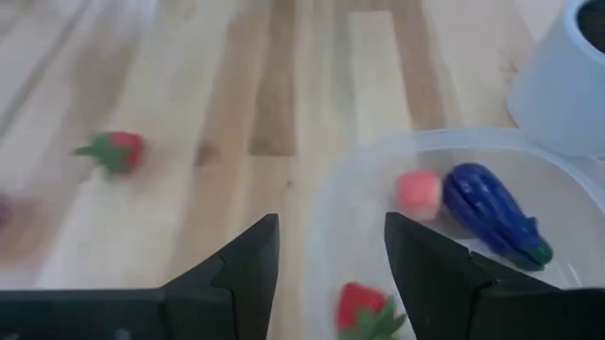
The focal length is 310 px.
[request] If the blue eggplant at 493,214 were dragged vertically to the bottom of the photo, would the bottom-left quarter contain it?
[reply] no
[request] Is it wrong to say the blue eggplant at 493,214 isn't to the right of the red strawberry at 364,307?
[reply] yes
